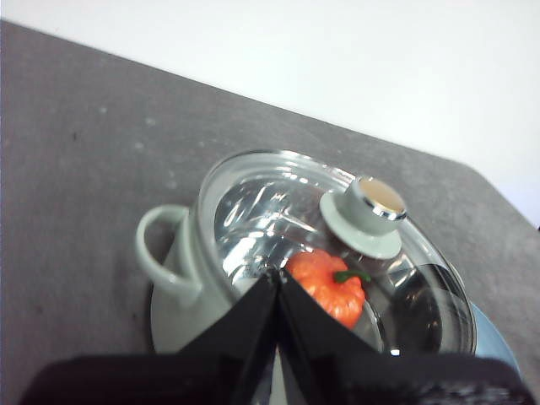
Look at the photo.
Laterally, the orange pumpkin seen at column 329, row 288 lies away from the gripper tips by 4 cm right.
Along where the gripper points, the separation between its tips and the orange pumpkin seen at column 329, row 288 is 16 cm.
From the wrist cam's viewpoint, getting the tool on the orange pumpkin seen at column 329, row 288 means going down.
